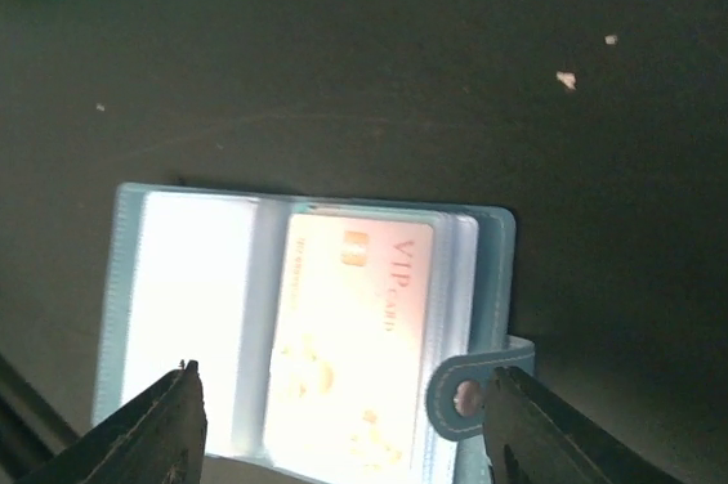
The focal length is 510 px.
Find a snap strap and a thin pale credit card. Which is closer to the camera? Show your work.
Snap strap: pixel (456, 388), depth ≈ 12.7 cm
Thin pale credit card: pixel (344, 375), depth ≈ 17.1 cm
Comparison: 12.7 < 17.1
Closer to the camera: snap strap
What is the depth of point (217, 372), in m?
0.188
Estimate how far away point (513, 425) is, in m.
0.080
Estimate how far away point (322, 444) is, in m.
0.171
